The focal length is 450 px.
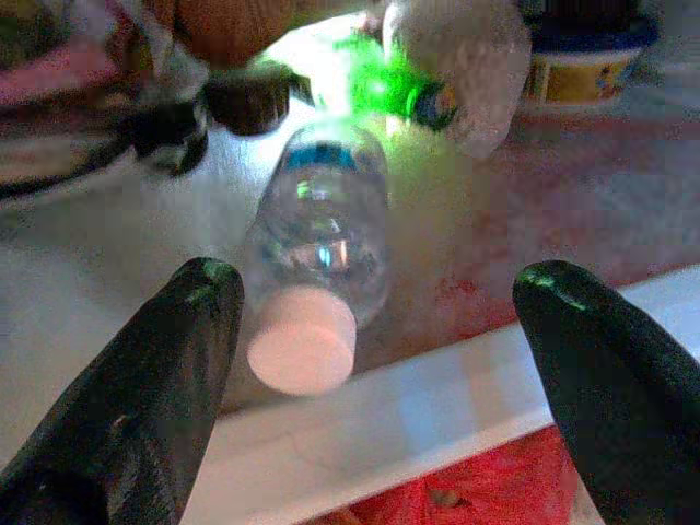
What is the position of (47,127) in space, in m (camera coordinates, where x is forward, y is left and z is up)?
(0.245, 0.171, 0.074)

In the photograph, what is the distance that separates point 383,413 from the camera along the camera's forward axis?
5.15 inches

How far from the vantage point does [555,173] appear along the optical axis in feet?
0.840

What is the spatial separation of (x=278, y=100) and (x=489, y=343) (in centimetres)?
24.9

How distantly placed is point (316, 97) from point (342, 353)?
27.9 centimetres

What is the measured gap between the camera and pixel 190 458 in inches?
2.85

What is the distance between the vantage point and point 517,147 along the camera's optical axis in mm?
289

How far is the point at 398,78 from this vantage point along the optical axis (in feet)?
0.983

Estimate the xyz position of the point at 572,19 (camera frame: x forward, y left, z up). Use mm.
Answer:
(335, -167, 184)

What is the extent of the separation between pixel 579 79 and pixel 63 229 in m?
0.364

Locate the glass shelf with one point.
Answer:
[436, 409]

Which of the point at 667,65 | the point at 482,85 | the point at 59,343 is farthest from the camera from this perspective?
the point at 667,65

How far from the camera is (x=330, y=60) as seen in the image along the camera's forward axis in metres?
0.323

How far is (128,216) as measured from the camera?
0.831 feet

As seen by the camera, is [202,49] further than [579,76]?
No

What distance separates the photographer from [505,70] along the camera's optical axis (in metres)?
0.289

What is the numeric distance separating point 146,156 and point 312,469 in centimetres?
21.6
